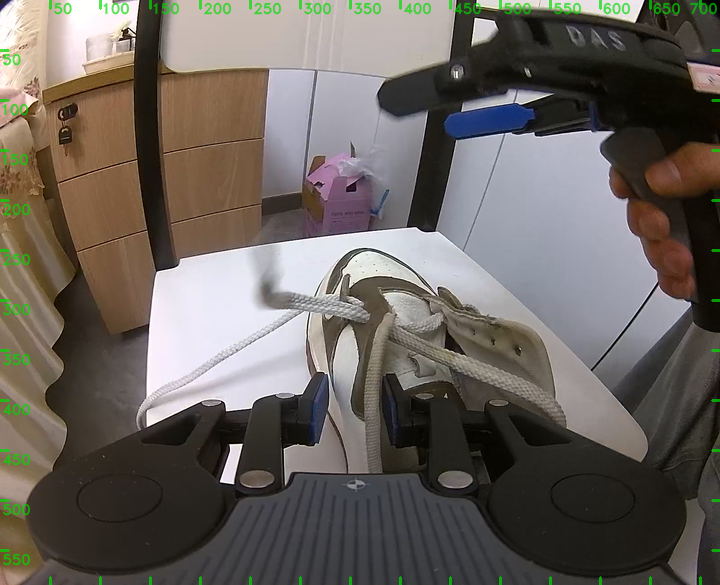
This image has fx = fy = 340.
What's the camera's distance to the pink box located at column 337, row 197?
80.2 centimeters.
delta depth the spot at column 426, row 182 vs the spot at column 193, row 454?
33.9 centimeters.
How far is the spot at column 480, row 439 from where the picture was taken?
8.7 centimeters.
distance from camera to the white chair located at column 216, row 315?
26.5 centimeters.
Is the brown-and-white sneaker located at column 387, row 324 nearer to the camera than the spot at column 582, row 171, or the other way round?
The brown-and-white sneaker located at column 387, row 324.
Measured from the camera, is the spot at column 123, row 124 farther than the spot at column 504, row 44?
Yes.
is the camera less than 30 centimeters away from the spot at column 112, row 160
No.
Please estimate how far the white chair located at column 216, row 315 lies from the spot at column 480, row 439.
23.5 centimeters.
